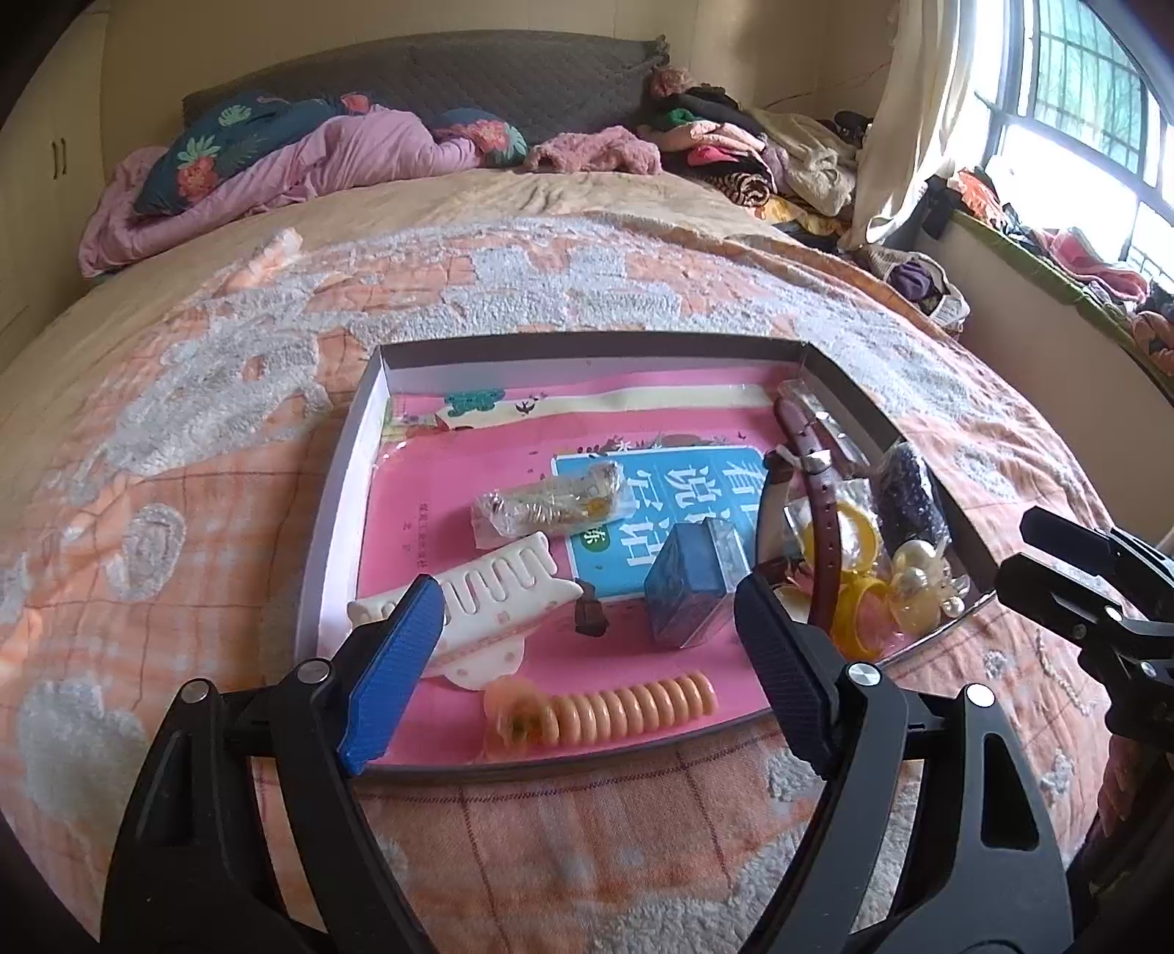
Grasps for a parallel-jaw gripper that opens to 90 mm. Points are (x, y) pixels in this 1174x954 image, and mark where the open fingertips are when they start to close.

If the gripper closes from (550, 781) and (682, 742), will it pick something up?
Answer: No

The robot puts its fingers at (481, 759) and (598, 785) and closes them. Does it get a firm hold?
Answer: No

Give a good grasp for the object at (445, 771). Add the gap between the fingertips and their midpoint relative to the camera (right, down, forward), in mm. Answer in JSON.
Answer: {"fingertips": [[568, 735], [582, 807]], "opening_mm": 26, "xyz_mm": [-3, 96, 120]}

